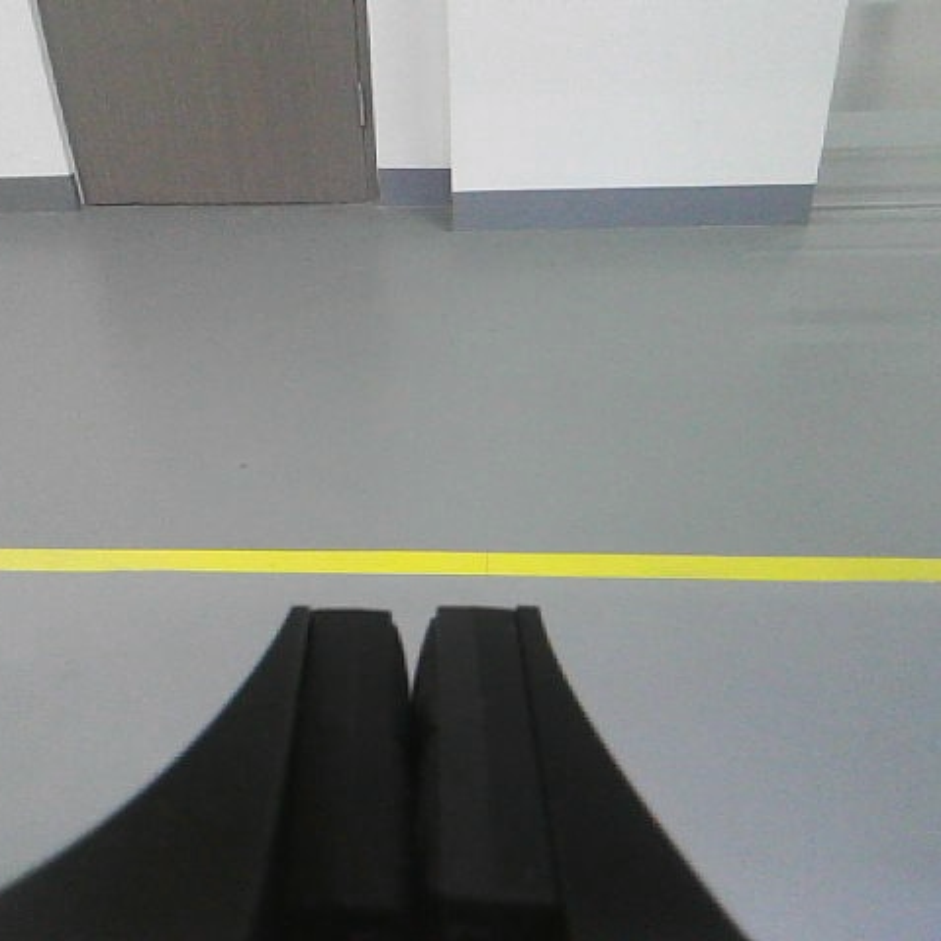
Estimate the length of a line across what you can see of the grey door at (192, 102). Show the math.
True span: about 93.3 cm
Edge pixels: (59, 102), (371, 102)
Apparent span = 371 - 59 = 312 px
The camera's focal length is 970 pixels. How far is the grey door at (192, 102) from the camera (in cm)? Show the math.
Depth = focal length * true span / apparent span = 970 * 93.3 / 312 = 290.1 cm
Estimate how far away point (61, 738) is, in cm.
126.9
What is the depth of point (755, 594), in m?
1.41
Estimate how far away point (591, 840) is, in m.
0.09
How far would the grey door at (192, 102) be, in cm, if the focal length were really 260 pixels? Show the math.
Depth = focal length * true span / apparent span = 260 * 93.3 / 312 = 77.8 cm
